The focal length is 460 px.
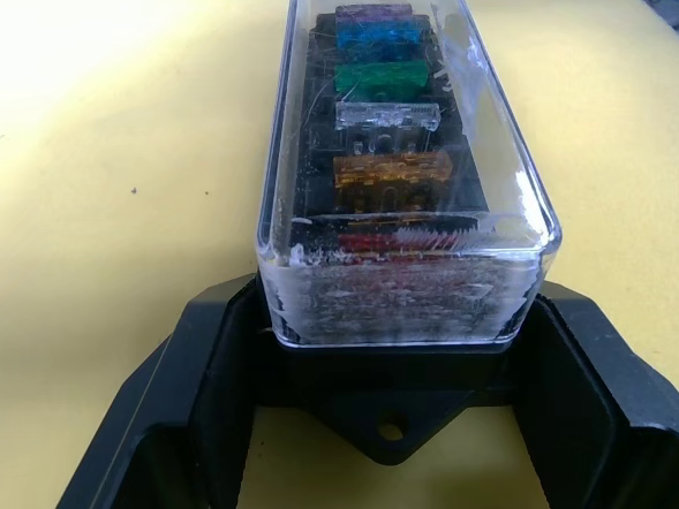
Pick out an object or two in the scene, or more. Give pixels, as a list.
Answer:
- clear cover (408, 147)

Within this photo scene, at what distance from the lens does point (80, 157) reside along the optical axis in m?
0.14

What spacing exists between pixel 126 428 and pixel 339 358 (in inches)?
1.24

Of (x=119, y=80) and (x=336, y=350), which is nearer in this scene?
(x=336, y=350)

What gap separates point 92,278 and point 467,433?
0.09 m

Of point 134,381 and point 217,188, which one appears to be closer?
point 134,381

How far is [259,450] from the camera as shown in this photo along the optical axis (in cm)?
8.4

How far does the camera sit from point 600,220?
115 millimetres

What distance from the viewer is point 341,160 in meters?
0.08

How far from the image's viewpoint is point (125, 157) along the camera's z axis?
0.451ft

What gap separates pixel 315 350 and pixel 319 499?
0.096 feet

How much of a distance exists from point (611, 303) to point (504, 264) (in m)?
0.06

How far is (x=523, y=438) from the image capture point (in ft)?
0.26

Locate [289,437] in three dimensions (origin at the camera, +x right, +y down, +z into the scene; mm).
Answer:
(-9, 34, 84)

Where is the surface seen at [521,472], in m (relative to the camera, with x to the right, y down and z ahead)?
(0.033, 0.040, 0.082)

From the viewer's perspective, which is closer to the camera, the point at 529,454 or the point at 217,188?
the point at 529,454

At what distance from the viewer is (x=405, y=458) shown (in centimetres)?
8.0

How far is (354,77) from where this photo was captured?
99mm
